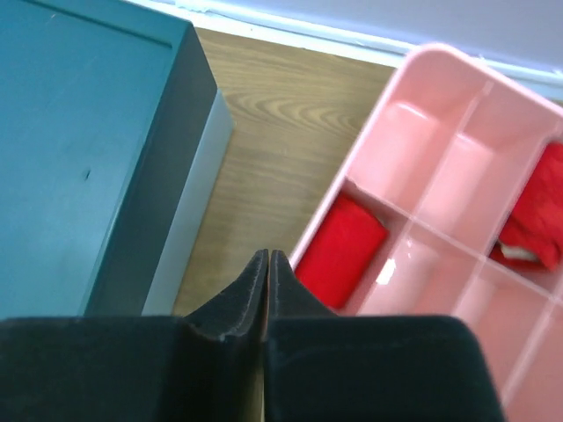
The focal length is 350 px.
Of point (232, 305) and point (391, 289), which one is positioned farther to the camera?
point (391, 289)

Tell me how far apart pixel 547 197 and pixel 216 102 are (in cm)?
24.9

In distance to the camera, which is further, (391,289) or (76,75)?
(391,289)

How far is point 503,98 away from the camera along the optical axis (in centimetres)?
26.3

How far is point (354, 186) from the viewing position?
0.255m

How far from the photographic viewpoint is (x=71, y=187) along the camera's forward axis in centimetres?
15.8

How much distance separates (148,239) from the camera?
0.200 metres

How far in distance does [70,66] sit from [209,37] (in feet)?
0.645

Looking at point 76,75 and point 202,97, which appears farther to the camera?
point 202,97

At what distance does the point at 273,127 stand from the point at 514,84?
0.193m

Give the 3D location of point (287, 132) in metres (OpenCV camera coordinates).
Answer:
(0.003, -0.075, 0.323)

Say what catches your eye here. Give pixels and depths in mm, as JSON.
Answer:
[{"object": "pink divided tray", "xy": [440, 88], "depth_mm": 286}]

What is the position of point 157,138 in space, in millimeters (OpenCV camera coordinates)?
(-62, -37, 169)

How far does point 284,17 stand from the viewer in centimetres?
33.2

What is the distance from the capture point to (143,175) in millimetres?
166

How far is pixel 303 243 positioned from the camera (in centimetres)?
23.1

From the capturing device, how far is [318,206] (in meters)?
0.318

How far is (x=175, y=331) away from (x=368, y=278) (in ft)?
0.799
